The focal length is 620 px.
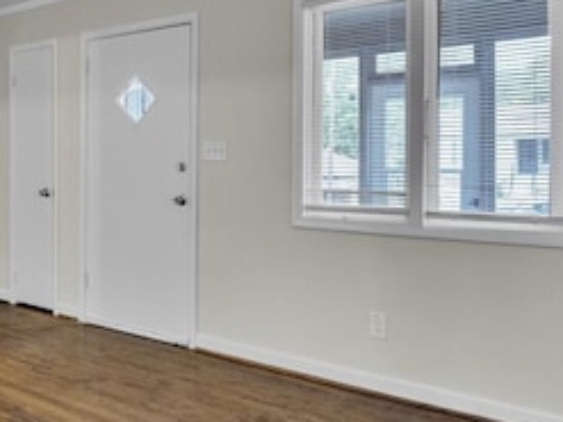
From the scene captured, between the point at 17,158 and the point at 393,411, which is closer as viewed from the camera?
the point at 393,411

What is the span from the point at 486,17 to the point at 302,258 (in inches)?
60.6

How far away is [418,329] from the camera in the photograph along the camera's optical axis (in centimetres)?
334

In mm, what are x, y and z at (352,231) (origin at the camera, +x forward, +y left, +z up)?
(3449, -338, -92)

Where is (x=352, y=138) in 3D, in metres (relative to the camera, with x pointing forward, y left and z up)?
(3.47, -0.35, 0.41)

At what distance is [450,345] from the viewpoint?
3.28 m

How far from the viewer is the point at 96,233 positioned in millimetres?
4388

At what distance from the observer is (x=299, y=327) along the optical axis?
3660 millimetres

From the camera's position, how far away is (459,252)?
3.21 m

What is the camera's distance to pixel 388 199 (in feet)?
11.2

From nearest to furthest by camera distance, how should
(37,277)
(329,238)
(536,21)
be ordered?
(536,21) → (329,238) → (37,277)

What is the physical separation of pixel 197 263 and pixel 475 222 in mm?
1657

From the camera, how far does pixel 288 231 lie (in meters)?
3.65

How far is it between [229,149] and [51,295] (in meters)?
1.98

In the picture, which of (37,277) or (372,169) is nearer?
(372,169)

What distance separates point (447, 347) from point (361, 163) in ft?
3.25

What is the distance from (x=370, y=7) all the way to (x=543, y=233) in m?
1.38

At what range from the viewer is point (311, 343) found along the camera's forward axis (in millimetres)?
3633

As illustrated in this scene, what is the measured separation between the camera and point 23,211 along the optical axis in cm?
474

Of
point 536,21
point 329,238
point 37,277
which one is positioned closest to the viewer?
point 536,21

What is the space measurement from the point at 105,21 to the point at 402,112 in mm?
2210

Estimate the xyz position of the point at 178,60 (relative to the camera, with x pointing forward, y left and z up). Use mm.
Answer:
(3936, 679, 986)

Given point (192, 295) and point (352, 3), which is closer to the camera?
point (352, 3)
